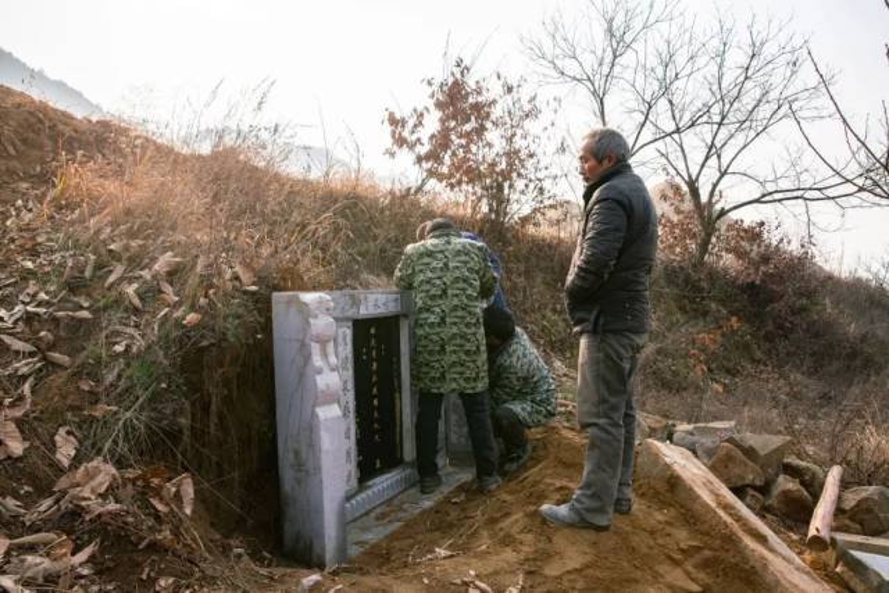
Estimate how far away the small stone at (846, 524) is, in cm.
473.4
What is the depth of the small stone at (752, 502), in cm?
500.8
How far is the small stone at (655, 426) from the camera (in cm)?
591.4
